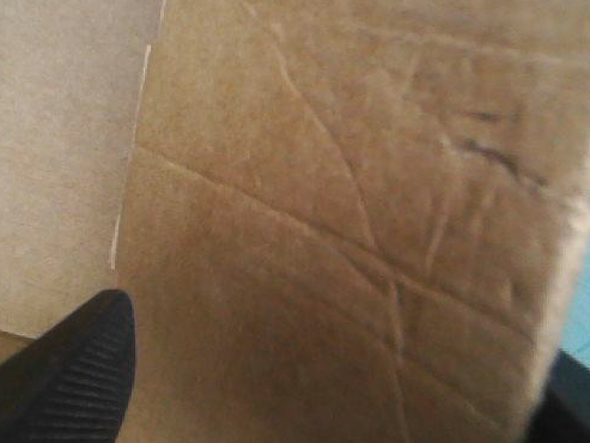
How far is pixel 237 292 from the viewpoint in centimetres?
12.4

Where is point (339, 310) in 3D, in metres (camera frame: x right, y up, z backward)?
(0.008, -0.016, -0.106)

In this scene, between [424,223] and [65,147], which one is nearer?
[424,223]

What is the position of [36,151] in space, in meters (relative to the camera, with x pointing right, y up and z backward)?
(-0.083, 0.023, -0.189)

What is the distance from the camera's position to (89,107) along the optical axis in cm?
18.3

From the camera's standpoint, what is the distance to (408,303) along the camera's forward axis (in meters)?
0.096

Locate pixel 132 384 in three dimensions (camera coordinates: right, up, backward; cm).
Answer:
(-3.3, -3.3, -12.4)

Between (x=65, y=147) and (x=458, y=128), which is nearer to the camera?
(x=458, y=128)

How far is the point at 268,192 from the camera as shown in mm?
117

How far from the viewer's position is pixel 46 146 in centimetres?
18.8

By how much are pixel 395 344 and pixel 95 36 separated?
0.134m

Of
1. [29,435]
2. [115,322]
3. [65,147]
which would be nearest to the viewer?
[29,435]

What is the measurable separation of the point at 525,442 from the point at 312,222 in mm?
48

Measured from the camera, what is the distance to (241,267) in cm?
12.3

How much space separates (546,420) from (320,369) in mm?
38

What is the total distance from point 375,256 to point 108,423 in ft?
0.187

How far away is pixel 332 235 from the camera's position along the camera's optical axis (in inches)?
4.18

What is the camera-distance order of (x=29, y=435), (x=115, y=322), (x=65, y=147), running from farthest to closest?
(x=65, y=147) > (x=115, y=322) > (x=29, y=435)

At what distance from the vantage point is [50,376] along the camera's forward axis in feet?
0.285

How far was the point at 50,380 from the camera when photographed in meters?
0.086

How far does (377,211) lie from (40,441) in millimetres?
60

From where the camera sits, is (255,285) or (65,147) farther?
(65,147)

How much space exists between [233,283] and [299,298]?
19 millimetres
